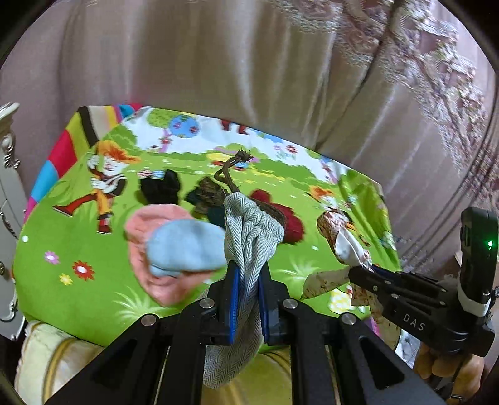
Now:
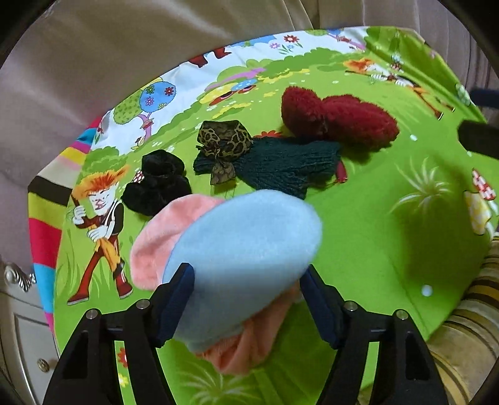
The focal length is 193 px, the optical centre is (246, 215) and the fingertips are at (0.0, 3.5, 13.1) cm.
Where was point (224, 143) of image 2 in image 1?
[210, 195]
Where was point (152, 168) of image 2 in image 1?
[169, 180]
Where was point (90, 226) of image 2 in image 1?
[95, 175]
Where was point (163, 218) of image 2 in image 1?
[166, 209]
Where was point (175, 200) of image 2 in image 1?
[174, 204]
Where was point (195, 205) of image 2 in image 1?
[183, 214]
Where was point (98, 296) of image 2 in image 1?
[79, 221]
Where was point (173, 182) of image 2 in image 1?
[173, 195]
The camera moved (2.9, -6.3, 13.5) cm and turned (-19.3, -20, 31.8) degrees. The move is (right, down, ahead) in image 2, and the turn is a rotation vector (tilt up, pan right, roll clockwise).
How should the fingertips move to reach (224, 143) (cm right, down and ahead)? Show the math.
Match in image 1: (210, 195)
Lens distortion: small
With the camera's turn undone = (210, 195) rotated by (19.3, 20, -31.8) degrees = (251, 133)
Parallax in x = 251 - 224 = 27 px
Pixels from centre = 251 - 246 = 5 px
Depth = (focal length · move right - pixels from centre · move ahead) / parallax = (193 · 2.9 - 5 · 13.5) / 27 = (559.7 - 67.5) / 27 = 492.2 / 27 = 18.2 cm
Right of the camera ≈ -2.2 cm
Down from the camera ≈ -7.2 cm
From the fingertips = (right, down, depth) - fingertips = (-2.2, -7.2, 18.2) - (0.0, 3.5, 13.1) = (-2.2, -10.7, 5.1) cm
Between the fingers? no
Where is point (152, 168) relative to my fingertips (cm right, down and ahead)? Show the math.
Match in image 1: (169, 180)
Lens distortion: large, but it has little effect on this depth
With the camera's turn undone = (169, 180) rotated by (19.3, 20, -31.8) degrees = (210, 145)
Parallax in x = 210 - 152 = 58 px
Pixels from centre = 210 - 246 = -36 px
Depth = (focal length · move right - pixels from centre · move ahead) / parallax = (193 · 2.9 - (-36) · 13.5) / 58 = (559.7 - (-486)) / 58 = 1045.7 / 58 = 18.0 cm
Right of the camera ≈ -9.7 cm
Down from the camera ≈ -4.9 cm
From the fingertips = (right, down, depth) - fingertips = (-9.7, -4.9, 18.0) - (0.0, 3.5, 13.1) = (-9.7, -8.4, 4.9) cm
Between the fingers? no
